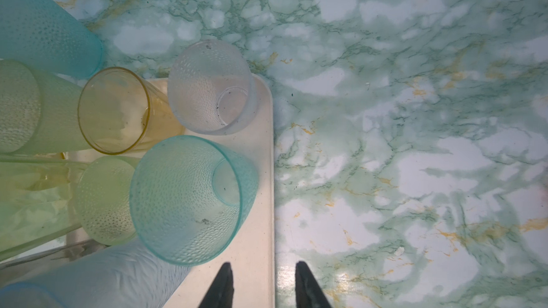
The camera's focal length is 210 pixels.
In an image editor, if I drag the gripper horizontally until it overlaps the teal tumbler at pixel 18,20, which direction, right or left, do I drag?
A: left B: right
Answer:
A: left
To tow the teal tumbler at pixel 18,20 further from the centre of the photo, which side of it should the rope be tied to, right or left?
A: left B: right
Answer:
A: left
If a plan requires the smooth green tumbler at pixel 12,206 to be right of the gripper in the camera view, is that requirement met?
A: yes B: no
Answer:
B: no
